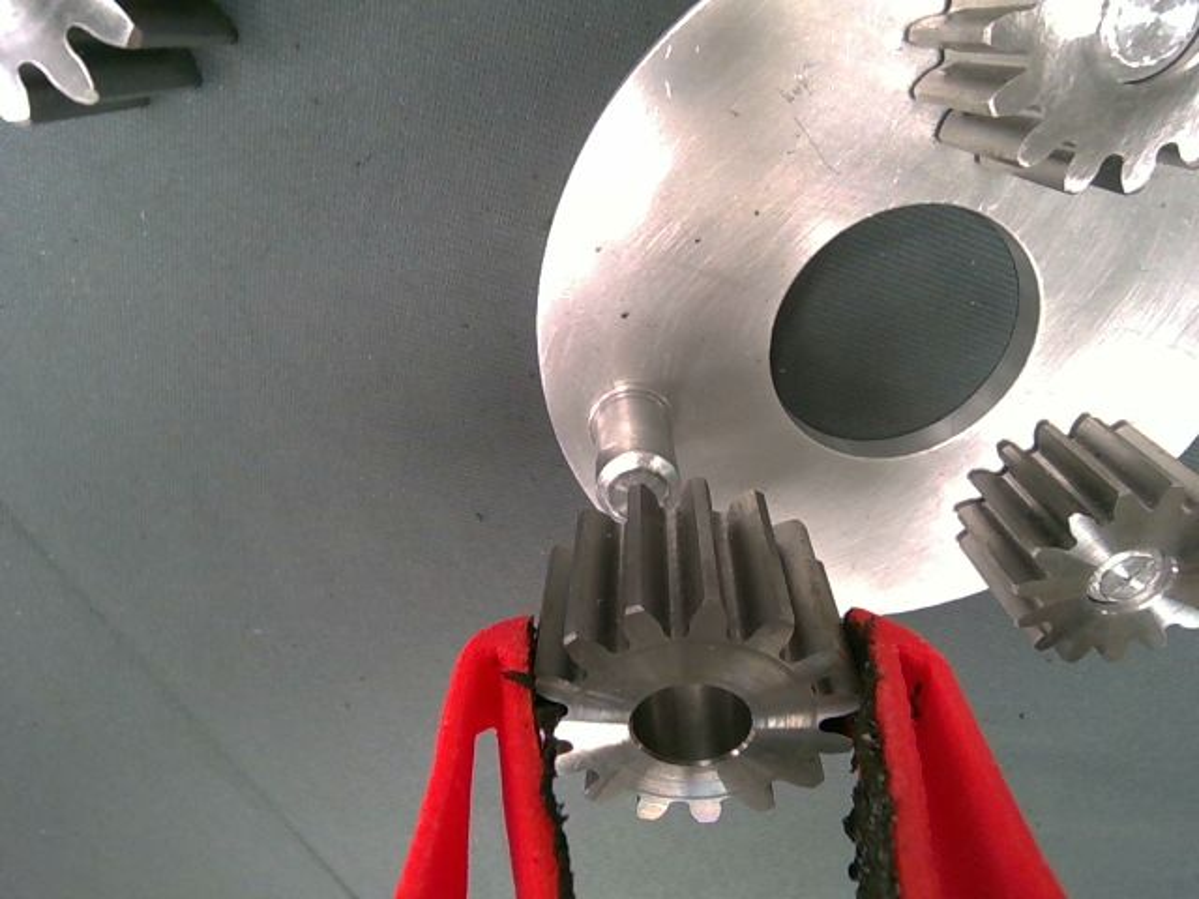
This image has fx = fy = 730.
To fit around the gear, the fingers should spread 3.6cm.
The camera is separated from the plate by 12.6cm.
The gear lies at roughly 8.2cm from the camera.
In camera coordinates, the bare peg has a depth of 12.4cm.
